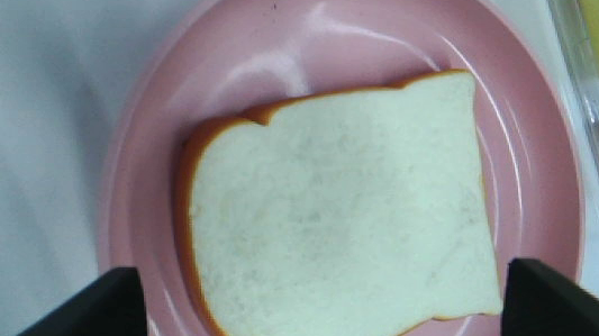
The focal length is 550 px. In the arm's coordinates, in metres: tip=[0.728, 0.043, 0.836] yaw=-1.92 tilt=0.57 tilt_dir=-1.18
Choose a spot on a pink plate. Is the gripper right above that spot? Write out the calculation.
Pink plate: at (319, 20)
Where the gripper would land: (220, 250)
Gap right in the image ≈ 0.044 m
Gap up in the image ≈ 0.089 m
Image right, in the arm's axes = (cos(yaw), sin(yaw)) = (cos(-1.92), sin(-1.92)) = (-0.342, -0.940)
Image up, in the arm's axes = (-sin(yaw), cos(yaw)) = (0.940, -0.342)
Move = gap right * image right + gap up * image up = 0.044 * (-0.342, -0.940) + 0.089 * (0.940, -0.342) = (0.069, -0.072) m
New position = tip + move = (0.728, 0.043) + (0.069, -0.072) = (0.797, -0.029) m
Distance to move = sqrt(0.069^2 + (-0.072)^2) = 0.100 m
Lined up (within 0.02 m)? 0.100 >= 0.02, so no
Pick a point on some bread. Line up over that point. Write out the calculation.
Bread: at (332, 223)
Where the gripper would land: (220, 250)
Gap right in the image ≈ 0.042 m
Gap up in the image ≈ 0.009 m
Image right, in the arm's axes = (cos(yaw), sin(yaw)) = (cos(-1.92), sin(-1.92)) = (-0.342, -0.940)
Image up, in the arm's axes = (-sin(yaw), cos(yaw)) = (0.940, -0.342)
Move = gap right * image right + gap up * image up = 0.042 * (-0.342, -0.940) + 0.009 * (0.940, -0.342) = (-0.006, -0.043) m
New position = tip + move = (0.728, 0.043) + (-0.006, -0.043) = (0.722, 0.000) m
Distance to move = sqrt((-0.006)^2 + (-0.043)^2) = 0.043 m
Lined up before the move (within 0.02 m)? 0.043 >= 0.02, so no
